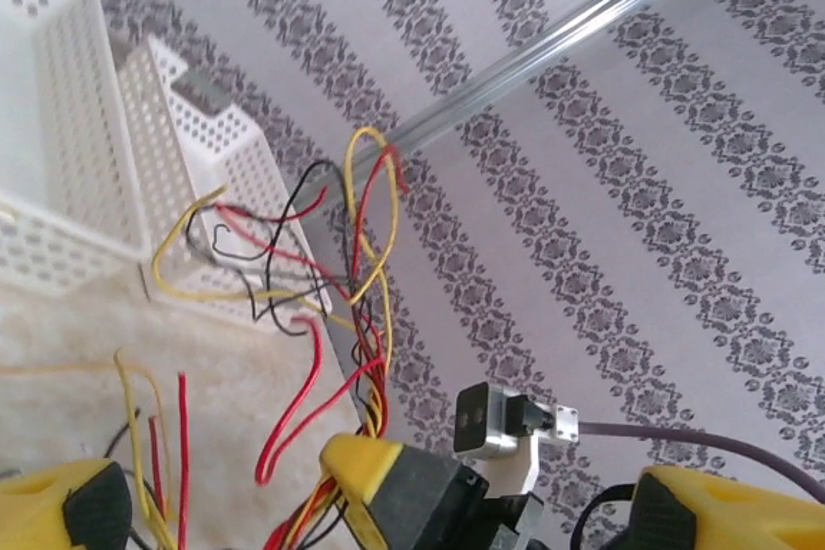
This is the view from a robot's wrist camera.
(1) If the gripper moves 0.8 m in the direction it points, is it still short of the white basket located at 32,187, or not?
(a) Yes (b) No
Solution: b
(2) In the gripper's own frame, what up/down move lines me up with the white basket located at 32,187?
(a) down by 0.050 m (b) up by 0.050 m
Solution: a
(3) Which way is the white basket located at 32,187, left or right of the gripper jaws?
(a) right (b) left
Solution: b
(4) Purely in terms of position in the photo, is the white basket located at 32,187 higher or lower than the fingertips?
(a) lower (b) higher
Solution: b
